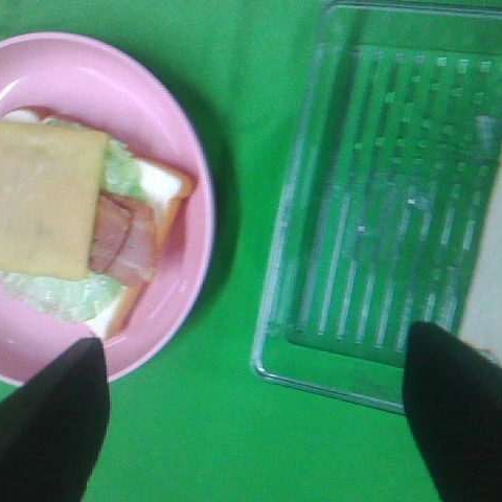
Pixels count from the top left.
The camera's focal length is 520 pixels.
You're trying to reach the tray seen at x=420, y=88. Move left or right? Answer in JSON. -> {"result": "right"}
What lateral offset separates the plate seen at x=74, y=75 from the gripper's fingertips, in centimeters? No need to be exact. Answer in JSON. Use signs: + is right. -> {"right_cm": -10}
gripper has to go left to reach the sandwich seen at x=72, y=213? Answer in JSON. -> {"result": true}
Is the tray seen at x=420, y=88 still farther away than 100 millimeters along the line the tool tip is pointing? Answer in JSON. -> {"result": true}
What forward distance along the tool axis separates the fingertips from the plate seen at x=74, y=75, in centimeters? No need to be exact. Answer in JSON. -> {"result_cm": 23}
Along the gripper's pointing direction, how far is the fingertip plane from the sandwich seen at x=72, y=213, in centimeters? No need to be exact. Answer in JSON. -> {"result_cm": 18}
